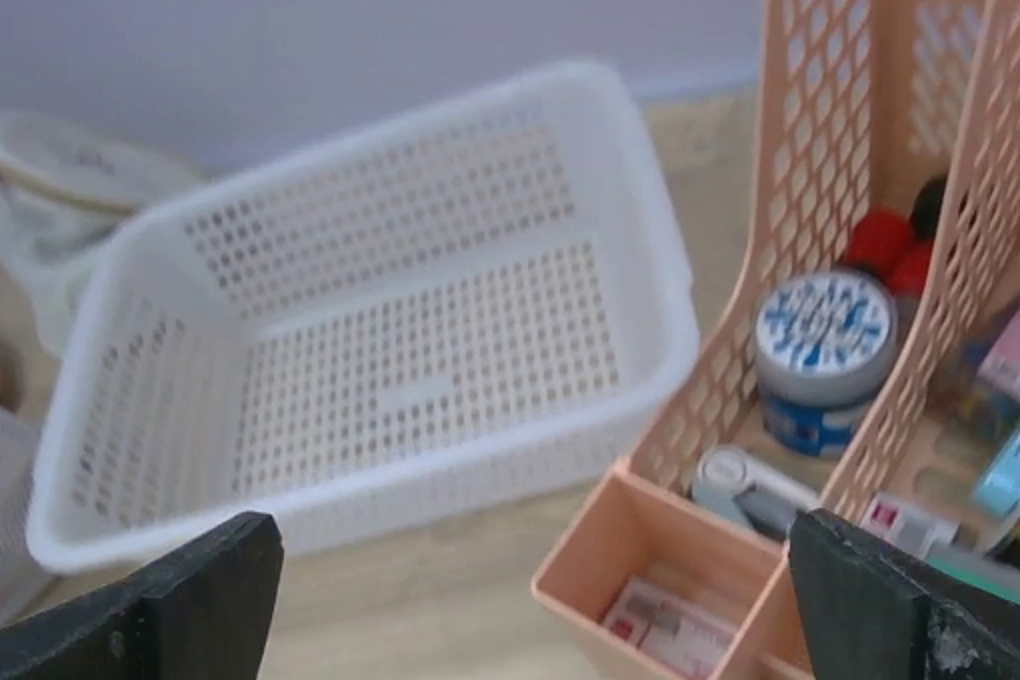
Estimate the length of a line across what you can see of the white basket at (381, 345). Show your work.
Actual size: about 35.1 cm
Edge pixels: (44, 436), (679, 237)
Size in pixels = sqrt((679 - 44)^2 + (436 - 237)^2) = 665 px
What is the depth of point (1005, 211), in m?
0.396
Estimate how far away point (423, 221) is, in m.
0.565
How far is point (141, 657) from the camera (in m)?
0.099
